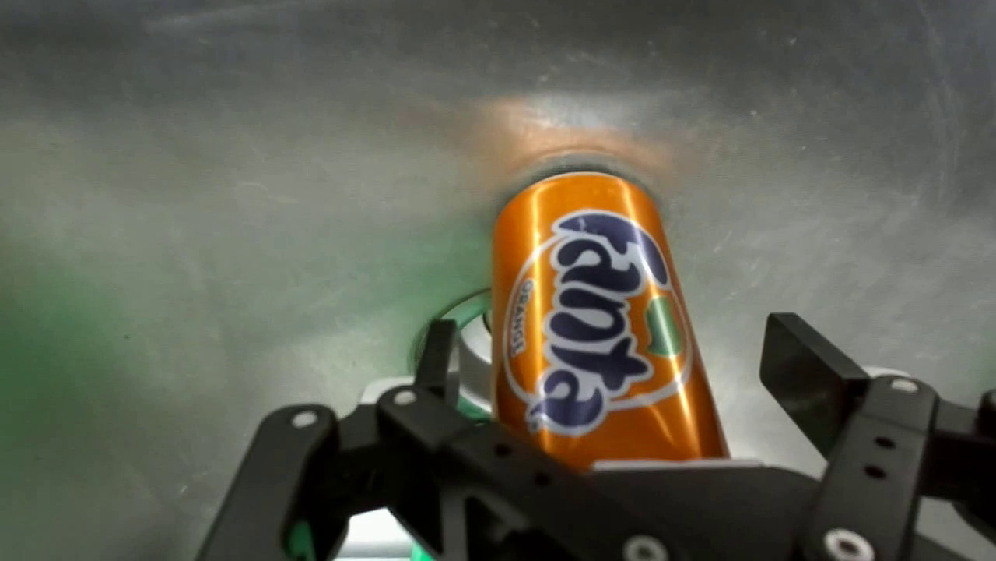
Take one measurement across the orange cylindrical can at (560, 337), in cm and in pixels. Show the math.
Physical size ~ 5.2 cm
Edges: (493, 357), (683, 303)
Apparent size = sqrt((683 - 493)**2 + (357 - 303)**2) = 198 px
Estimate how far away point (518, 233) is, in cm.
16.7
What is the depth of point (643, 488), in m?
0.089
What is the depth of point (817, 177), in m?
0.181
